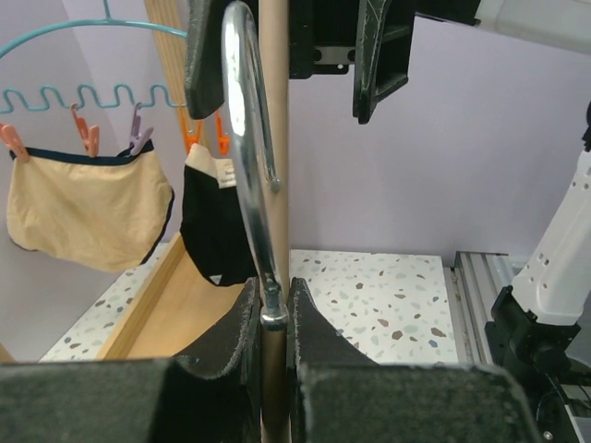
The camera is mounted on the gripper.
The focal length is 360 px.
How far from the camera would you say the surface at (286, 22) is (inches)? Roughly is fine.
About 5 in.
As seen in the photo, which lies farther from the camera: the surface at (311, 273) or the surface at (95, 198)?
The surface at (311, 273), I'd say.
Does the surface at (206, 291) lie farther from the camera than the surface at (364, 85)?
Yes
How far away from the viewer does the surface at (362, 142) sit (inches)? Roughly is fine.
That's 27 in.
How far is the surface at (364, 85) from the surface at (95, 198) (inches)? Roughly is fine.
The distance is about 22 in.
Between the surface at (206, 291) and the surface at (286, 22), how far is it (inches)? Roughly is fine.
27 in or so.
